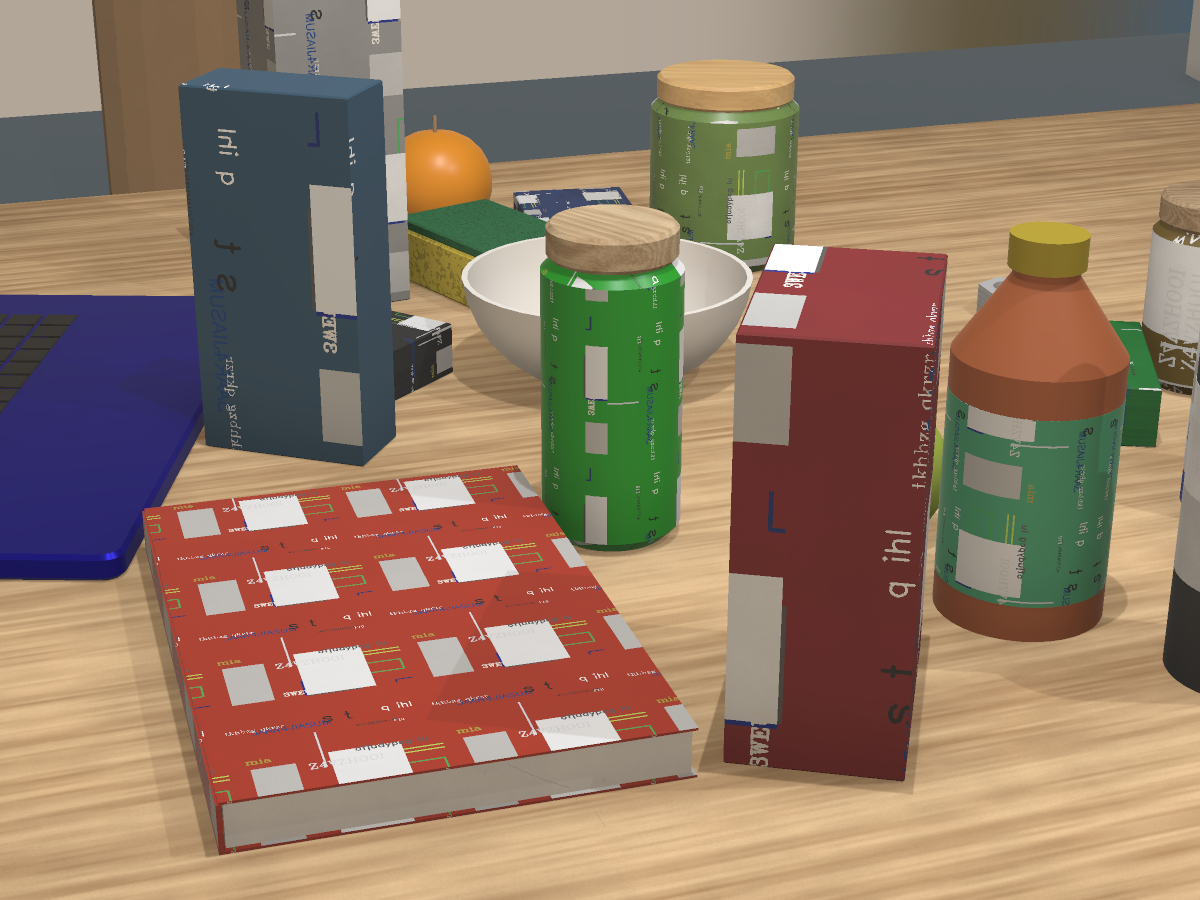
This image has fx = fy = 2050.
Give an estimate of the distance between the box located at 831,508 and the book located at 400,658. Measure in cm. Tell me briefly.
The distance is about 17.5 cm.
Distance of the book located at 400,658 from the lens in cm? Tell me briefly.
It's about 74.8 cm away.
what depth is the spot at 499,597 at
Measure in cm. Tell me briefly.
About 79.3 cm.
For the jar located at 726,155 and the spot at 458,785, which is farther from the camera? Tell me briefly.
Probably the jar located at 726,155.
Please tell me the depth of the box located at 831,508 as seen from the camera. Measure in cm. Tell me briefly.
The box located at 831,508 sits about 67.4 cm away.
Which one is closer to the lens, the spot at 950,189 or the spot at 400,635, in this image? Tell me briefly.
I'd say the spot at 400,635.
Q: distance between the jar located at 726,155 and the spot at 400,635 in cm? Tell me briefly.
They're about 52.2 cm apart.
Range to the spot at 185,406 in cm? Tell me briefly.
That's 100.0 cm.
